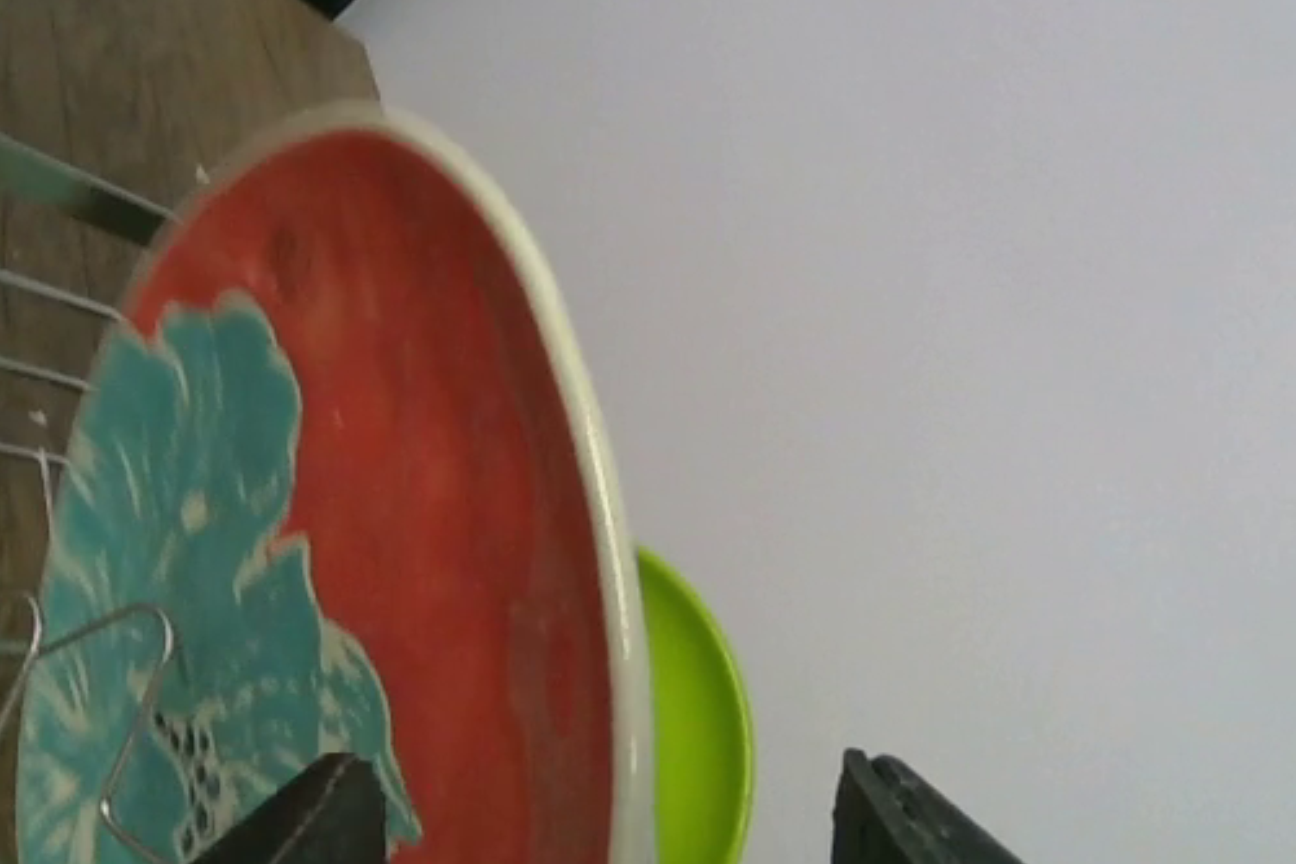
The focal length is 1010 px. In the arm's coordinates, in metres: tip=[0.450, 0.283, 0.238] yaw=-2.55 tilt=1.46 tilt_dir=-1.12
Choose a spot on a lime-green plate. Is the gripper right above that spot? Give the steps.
Lime-green plate: pixel (702, 738)
Going straight down, the gripper lands: below the picture
Error right in the picture ~ 0.139 m
Error up in the picture ~ 0.133 m
Picture right, in the arm's axes = (cos(yaw), sin(yaw)) = (cos(-2.55), sin(-2.55)) = (-0.830, -0.558)
Picture up, in the arm's axes = (-sin(yaw), cos(yaw)) = (0.558, -0.830)
Move = error right * picture right + error up * picture up = 0.139 * (-0.830, -0.558) + 0.133 * (0.558, -0.830) = (-0.041, -0.188) m
Goal = tip + move = (0.450, 0.283) + (-0.041, -0.188) = (0.409, 0.095) m
Length of the move = sqrt((-0.041)**2 + (-0.188)**2) = 0.192 m
Lined up (within 0.02 m)? 0.192 >= 0.02, so no
